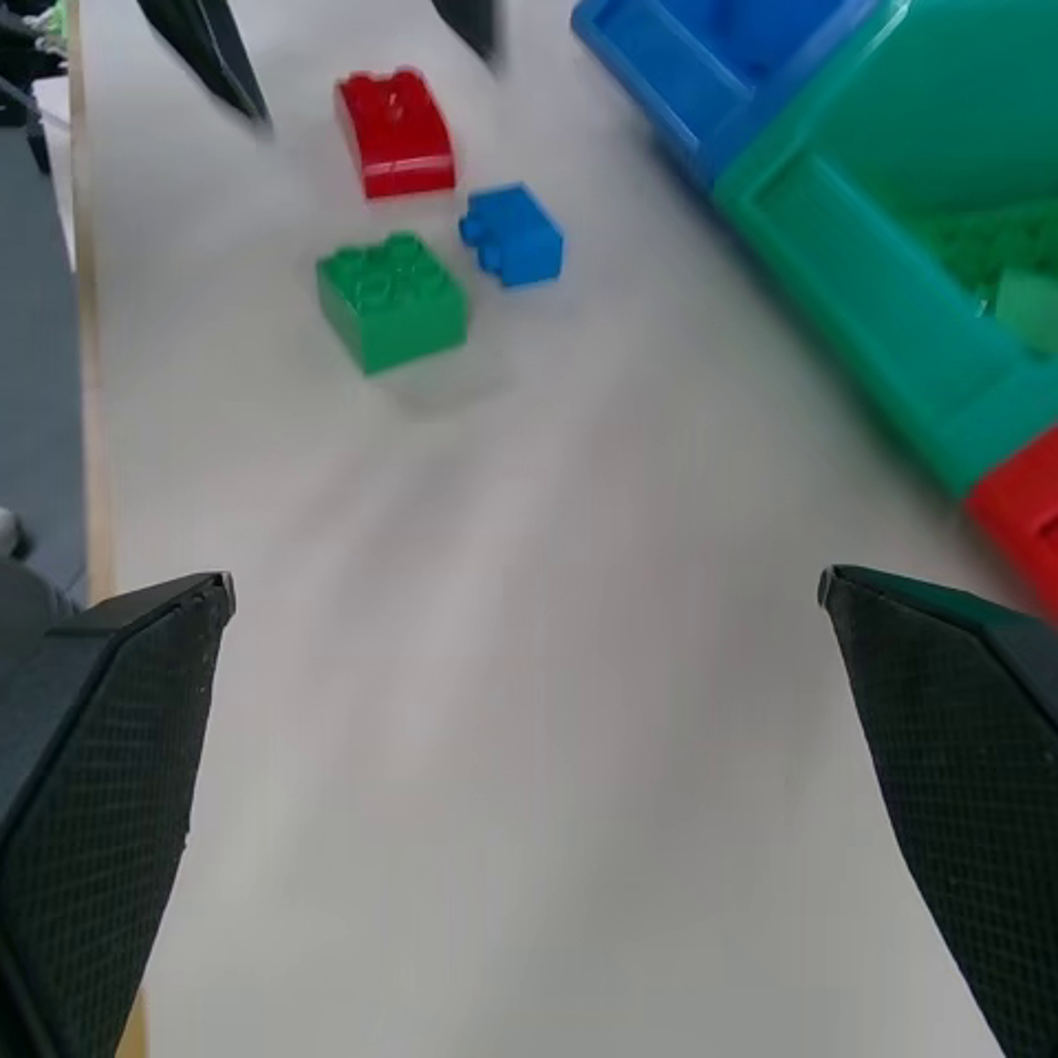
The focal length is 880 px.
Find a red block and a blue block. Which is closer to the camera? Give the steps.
Red block: at (393, 122), depth: about 29.9 cm
Blue block: at (505, 225), depth: about 26.6 cm
Comparison: 26.6 < 29.9
Closer: blue block
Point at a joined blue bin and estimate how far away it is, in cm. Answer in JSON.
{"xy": [710, 67], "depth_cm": 26.4}
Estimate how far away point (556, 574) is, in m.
0.20
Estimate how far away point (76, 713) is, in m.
0.07
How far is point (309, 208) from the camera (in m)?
0.30
